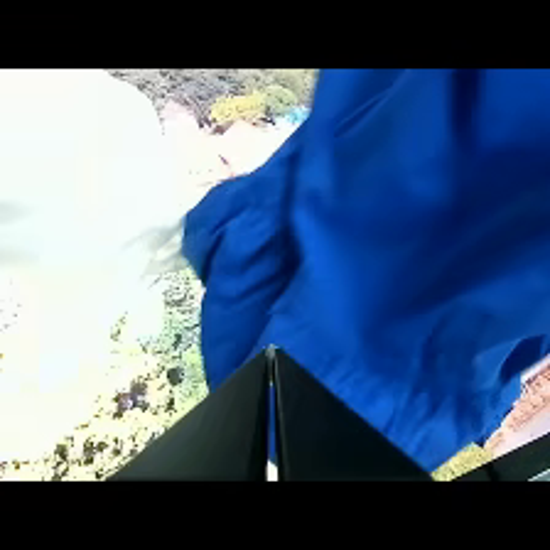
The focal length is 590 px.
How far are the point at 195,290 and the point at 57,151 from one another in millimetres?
197

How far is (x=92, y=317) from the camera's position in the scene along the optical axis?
583 mm

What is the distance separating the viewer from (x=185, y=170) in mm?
690

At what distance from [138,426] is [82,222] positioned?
20.2cm

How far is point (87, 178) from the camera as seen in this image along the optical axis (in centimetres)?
57.3

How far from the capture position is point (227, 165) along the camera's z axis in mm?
710

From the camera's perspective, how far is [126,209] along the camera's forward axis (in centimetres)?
58.8

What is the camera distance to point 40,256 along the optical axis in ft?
1.829

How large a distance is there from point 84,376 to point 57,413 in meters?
0.041

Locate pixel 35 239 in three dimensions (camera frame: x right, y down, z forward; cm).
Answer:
(-20.4, -4.2, 54.4)

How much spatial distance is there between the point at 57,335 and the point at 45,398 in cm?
6.0

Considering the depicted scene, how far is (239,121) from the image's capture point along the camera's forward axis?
2.443 ft

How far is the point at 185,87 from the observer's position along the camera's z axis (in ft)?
2.430

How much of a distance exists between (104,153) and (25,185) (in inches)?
3.97

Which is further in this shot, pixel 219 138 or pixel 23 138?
pixel 219 138

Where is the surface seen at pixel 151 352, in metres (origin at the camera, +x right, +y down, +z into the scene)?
(-0.107, 0.069, 0.597)

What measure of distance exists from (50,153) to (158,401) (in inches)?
10.13

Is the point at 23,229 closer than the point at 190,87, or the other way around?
the point at 23,229

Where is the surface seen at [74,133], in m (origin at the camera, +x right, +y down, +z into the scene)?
(-0.175, -0.145, 0.568)

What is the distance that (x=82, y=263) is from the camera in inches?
22.72
